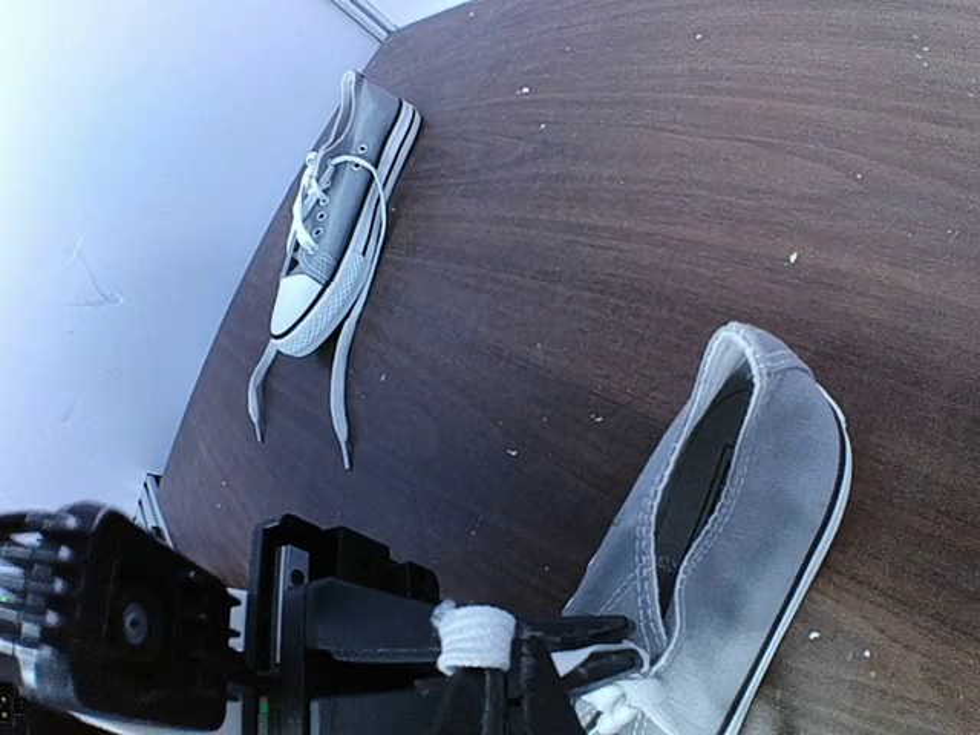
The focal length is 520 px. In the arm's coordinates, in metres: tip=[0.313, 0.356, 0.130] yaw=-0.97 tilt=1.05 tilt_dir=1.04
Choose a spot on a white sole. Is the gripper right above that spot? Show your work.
White sole: at (297, 343)
Going straight down, the gripper lands at: (506, 642)
Error right in the image ≈ -0.246 m
Error up in the image ≈ 0.194 m
Image right, in the arm's axes = (cos(yaw), sin(yaw)) = (cos(-0.97), sin(-0.97)) = (0.565, -0.825)
Image up, in the arm's axes = (-sin(yaw), cos(yaw)) = (0.825, 0.565)
Move = error right · image right + error up · image up = -0.246 · (0.565, -0.825) + 0.194 · (0.825, 0.565) = (0.021, 0.313) m
Goal = tip + move = (0.313, 0.356) + (0.021, 0.313) = (0.334, 0.669) m
Distance to move = √(0.021² + 0.313²) = 0.314 m
Lined up (within 0.02 m)? 0.314 ≥ 0.02, so no
